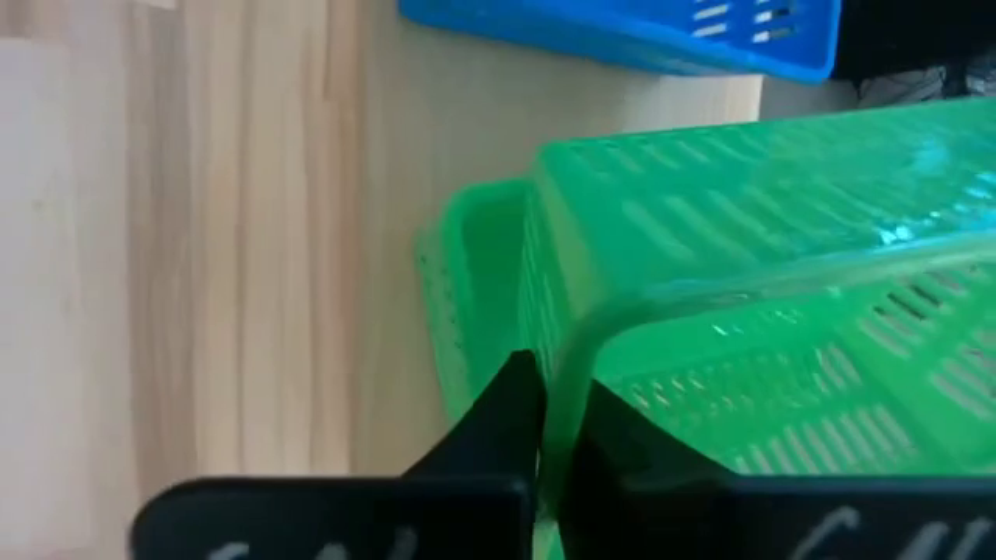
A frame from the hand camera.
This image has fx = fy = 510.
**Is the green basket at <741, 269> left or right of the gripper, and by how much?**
Right: 0.022 m

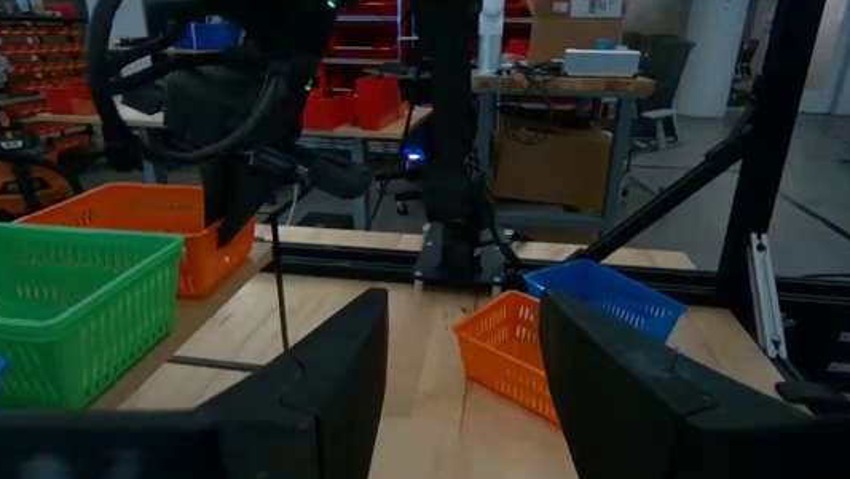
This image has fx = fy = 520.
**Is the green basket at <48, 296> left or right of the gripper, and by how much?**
Left: 0.279 m

